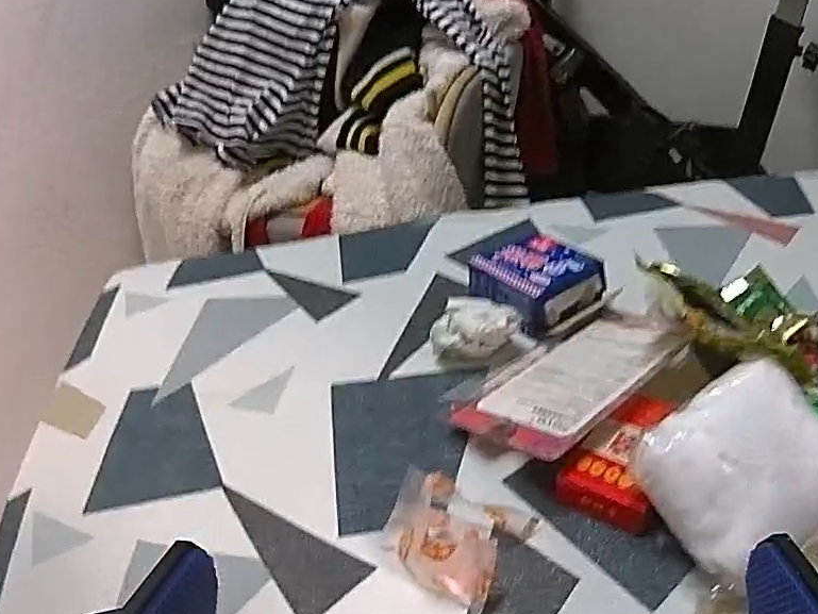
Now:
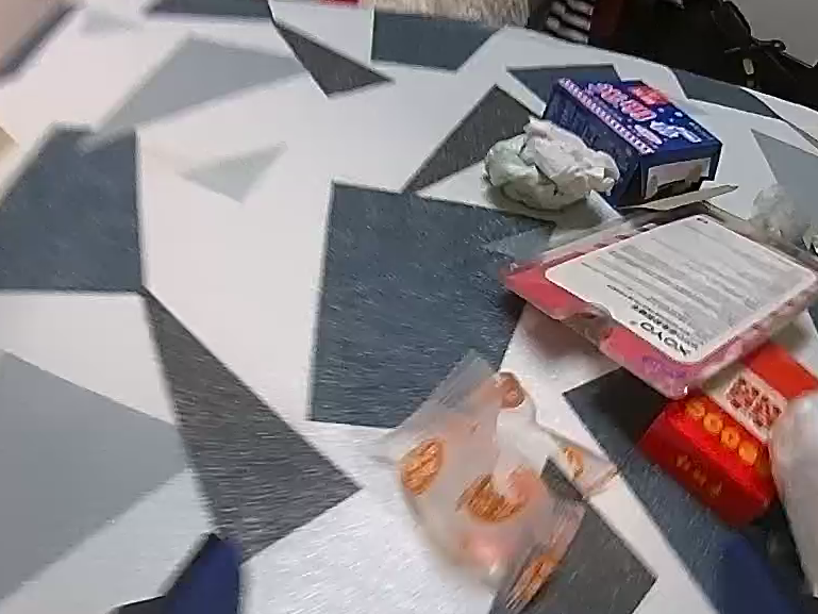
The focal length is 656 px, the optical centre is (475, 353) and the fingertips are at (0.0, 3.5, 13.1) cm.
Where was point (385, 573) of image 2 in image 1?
[396, 613]
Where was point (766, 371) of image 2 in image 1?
[642, 420]
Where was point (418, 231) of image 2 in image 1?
[393, 402]
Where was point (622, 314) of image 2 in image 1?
[523, 417]
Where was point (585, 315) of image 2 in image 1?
[498, 426]
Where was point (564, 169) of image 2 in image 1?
[476, 329]
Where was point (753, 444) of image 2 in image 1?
[628, 473]
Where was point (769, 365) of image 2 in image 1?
[646, 415]
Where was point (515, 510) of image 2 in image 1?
[451, 550]
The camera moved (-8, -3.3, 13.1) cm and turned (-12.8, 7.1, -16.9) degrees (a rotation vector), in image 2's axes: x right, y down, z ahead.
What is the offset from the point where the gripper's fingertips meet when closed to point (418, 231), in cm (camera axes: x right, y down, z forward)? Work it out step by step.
In image 1: (393, 402)
Lens distortion: small
Without the rotation = (393, 402) rotated by (12.8, -7.1, 16.9) degrees = (319, 217)
Disparity in x = 319 - 418 = -99 px
Pixels from centre = 319 - 475 = -156 px
Depth = (focal length * move right - pixels from centre * move ahead) / disparity = (656 * (-8) - (-156) * 13.1) / (-99) = (-5248 - (-2043.6)) / (-99) = -3204.4 / (-99) = 32.4 cm
Right of the camera = (x - centre x) * depth / focal length = (418 - 475) * 32.4 / 656 = -2.8 cm
Down from the camera = (y - centre y) * depth / focal length = (231 - 353) * 32.4 / 656 = -6.0 cm
From the fingertips = (right, down, depth) - fingertips = (-2.8, -6.0, 32.4) - (0.0, 3.5, 13.1) = (-2.8, -9.5, 19.3) cm
If I closed now, would that point be between the fingertips? no
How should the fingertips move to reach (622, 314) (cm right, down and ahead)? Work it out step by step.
In image 1: (523, 417)
Lens distortion: small
Without the rotation = (523, 417) rotated by (12.8, -7.1, 16.9) degrees = (443, 271)
Disparity in x = 443 - 622 = -179 px
Pixels from centre = 443 - 475 = -32 px
Depth = (focal length * move right - pixels from centre * move ahead) / disparity = (656 * (-8) - (-32) * 13.1) / (-179) = (-5248 - (-419.2)) / (-179) = -4828.8 / (-179) = 27.0 cm
Right of the camera = (x - centre x) * depth / focal length = (622 - 475) * 27.0 / 656 = 6.1 cm
Down from the camera = (y - centre y) * depth / focal length = (314 - 353) * 27.0 / 656 = -1.6 cm
From the fingertips = (right, down, depth) - fingertips = (6.1, -1.6, 27.0) - (0.0, 3.5, 13.1) = (6.1, -5.1, 13.9) cm
If I closed now, would that point be between the fingertips? no
